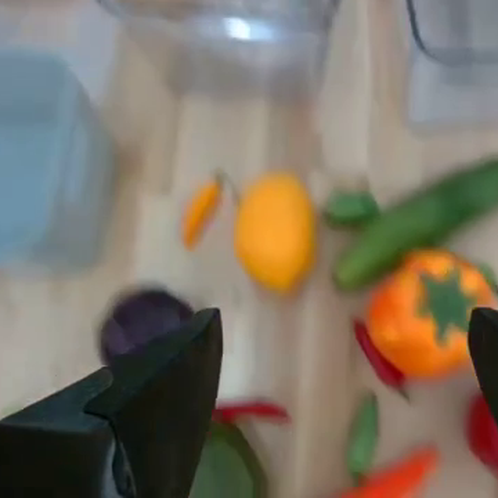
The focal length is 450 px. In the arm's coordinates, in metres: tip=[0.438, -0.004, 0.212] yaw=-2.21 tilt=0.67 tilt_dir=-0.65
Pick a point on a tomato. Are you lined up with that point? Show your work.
Tomato: pixel (425, 311)
Spot straight below the gripper: (318, 378)
Error right in the picture ≈ 0.062 m
Error up in the picture ≈ 0.035 m
Picture right, in the arm's axes = (cos(yaw), sin(yaw)) = (cos(-2.21), sin(-2.21)) = (-0.597, -0.803)
Picture up, in the arm's axes = (-sin(yaw), cos(yaw)) = (0.803, -0.597)
Move = error right * picture right + error up * picture up = 0.062 * (-0.597, -0.803) + 0.035 * (0.803, -0.597) = (-0.009, -0.071) m
New position = tip + move = (0.438, -0.004) + (-0.009, -0.071) = (0.429, -0.075) m
Length of the move = sqrt((-0.009)^2 + (-0.071)^2) = 0.072 m
Lined up (within 0.02 m)? 0.072 >= 0.02, so no
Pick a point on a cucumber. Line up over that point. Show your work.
Cucumber: pixel (432, 219)
Spot straight below the gripper: (318, 378)
Error right in the picture ≈ 0.078 m
Error up in the picture ≈ 0.103 m
Picture right, in the arm's axes = (cos(yaw), sin(yaw)) = (cos(-2.21), sin(-2.21)) = (-0.597, -0.803)
Picture up, in the arm's axes = (-sin(yaw), cos(yaw)) = (0.803, -0.597)
Move = error right * picture right + error up * picture up = 0.078 * (-0.597, -0.803) + 0.103 * (0.803, -0.597) = (0.036, -0.124) m
New position = tip + move = (0.438, -0.004) + (0.036, -0.124) = (0.474, -0.128) m
Length of the move = sqrt(0.036^2 + (-0.124)^2) = 0.129 m
Lined up before moving (within 0.02 m)? 0.129 >= 0.02, so no
